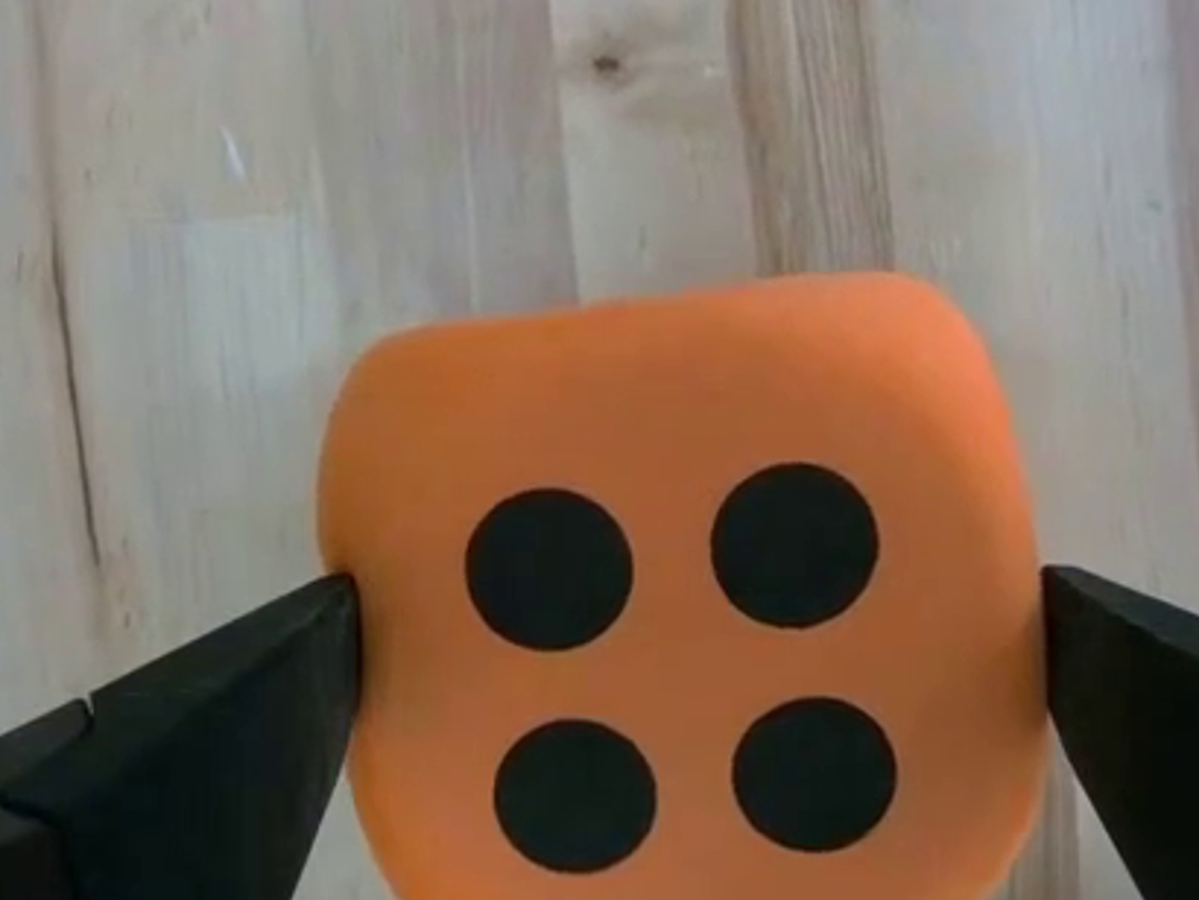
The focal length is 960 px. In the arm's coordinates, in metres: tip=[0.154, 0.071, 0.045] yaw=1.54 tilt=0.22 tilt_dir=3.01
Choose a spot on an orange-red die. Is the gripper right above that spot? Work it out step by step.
Orange-red die: at (679, 647)
Spot straight below the gripper: (722, 626)
Error right in the picture ≈ -0.006 m
Error up in the picture ≈ 0.003 m
Picture right, in the arm's axes = (cos(yaw), sin(yaw)) = (cos(1.54), sin(1.54)) = (0.031, 1.000)
Picture up, in the arm's axes = (-sin(yaw), cos(yaw)) = (-1.000, 0.031)
Move = error right × picture right + error up × picture up = -0.006 × (0.031, 1.000) + 0.003 × (-1.000, 0.031) = (-0.003, -0.006) m
Target = tip + move = (0.154, 0.071) + (-0.003, -0.006) = (0.151, 0.065) m
Length of the move = √((-0.003)² + (-0.006)²) = 0.007 m
Lined up (within 0.02 m)? 0.007 < 0.02, so yes
